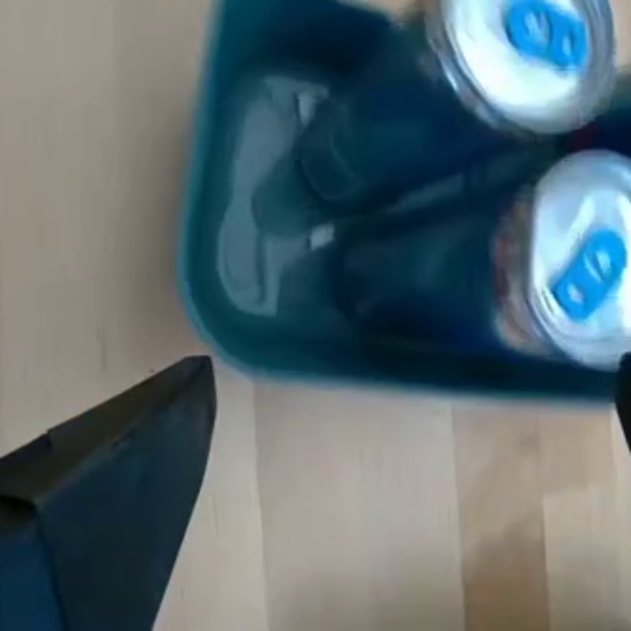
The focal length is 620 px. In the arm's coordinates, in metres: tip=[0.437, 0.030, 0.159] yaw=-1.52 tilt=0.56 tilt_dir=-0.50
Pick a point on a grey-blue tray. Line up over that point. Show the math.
Grey-blue tray: pixel (257, 232)
Where the gripper would land: (314, 374)
Gap right in the image ≈ -0.008 m
Gap up in the image ≈ 0.057 m
Image right, in the arm's axes = (cos(yaw), sin(yaw)) = (cos(-1.52), sin(-1.52)) = (0.051, -0.999)
Image up, in the arm's axes = (-sin(yaw), cos(yaw)) = (0.999, 0.051)
Move = gap right · image right + gap up · image up = -0.008 · (0.051, -0.999) + 0.057 · (0.999, 0.051) = (0.057, 0.011) m
Target = tip + move = (0.437, 0.030) + (0.057, 0.011) = (0.494, 0.041) m
Distance to move = √(0.057² + 0.011²) = 0.058 m
Lined up before the move (within 0.02 m)? 0.058 ≥ 0.02, so no
